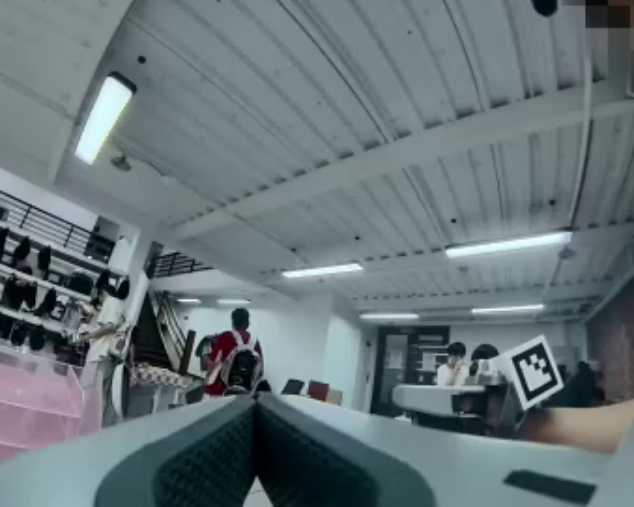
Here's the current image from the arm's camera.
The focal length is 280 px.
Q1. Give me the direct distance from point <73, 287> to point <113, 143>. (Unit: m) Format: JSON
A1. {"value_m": 1.71}

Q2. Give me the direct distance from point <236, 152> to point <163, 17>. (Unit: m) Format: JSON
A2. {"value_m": 1.27}

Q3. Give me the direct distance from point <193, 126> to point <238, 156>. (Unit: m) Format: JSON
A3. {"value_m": 0.49}

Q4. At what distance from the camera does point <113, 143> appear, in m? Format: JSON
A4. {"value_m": 2.24}

